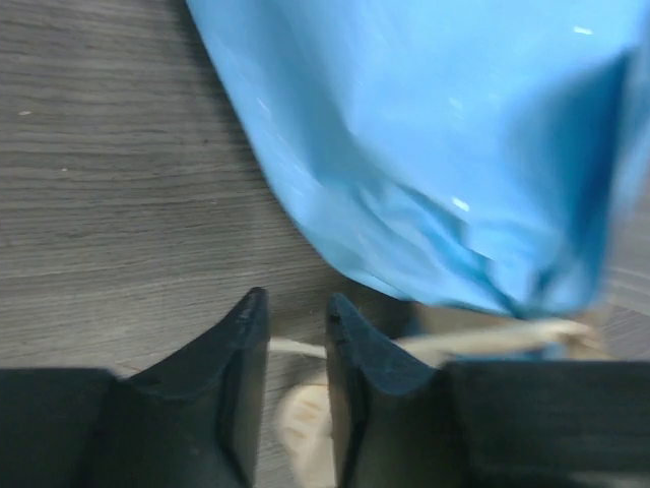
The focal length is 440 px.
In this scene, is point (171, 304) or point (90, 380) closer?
point (90, 380)

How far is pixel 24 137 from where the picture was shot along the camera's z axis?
5.72 inches

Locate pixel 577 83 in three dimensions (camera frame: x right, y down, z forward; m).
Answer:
(0.085, -0.054, 0.151)

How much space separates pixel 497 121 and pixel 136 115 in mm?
129

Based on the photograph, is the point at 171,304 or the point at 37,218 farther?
the point at 171,304

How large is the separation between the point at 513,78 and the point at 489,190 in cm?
3.6

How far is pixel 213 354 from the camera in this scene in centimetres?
8.8

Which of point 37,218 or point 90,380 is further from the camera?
point 37,218

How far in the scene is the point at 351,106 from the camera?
133 mm

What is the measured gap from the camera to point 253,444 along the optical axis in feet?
0.370

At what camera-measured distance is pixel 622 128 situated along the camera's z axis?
0.154 metres

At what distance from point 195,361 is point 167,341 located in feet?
0.393

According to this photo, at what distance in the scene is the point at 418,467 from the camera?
4.7 centimetres

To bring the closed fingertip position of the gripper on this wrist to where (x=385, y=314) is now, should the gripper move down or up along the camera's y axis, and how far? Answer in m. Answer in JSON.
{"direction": "down", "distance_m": 0.022}

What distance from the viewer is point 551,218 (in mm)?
164

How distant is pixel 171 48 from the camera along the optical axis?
162mm

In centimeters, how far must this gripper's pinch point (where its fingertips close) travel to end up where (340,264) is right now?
3.0

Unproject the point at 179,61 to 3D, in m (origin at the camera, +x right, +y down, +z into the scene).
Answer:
(-0.056, -0.070, 0.165)

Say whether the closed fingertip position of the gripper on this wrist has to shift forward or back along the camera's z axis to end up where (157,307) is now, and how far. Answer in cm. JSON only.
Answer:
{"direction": "forward", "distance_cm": 3.7}

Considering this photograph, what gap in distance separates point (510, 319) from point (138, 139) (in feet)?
0.530

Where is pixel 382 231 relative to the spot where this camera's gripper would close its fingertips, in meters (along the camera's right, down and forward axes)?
(0.031, -0.023, 0.010)

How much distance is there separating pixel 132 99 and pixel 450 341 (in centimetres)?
15.7

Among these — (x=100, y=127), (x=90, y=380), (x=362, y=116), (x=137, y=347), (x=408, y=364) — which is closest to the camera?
(x=90, y=380)

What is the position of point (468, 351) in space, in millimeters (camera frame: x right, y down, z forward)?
(59, 44, 183)

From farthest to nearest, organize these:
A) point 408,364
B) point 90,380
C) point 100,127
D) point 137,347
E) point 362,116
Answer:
point 137,347
point 100,127
point 362,116
point 408,364
point 90,380

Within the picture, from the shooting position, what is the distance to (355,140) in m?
0.138

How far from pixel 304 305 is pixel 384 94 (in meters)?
0.124
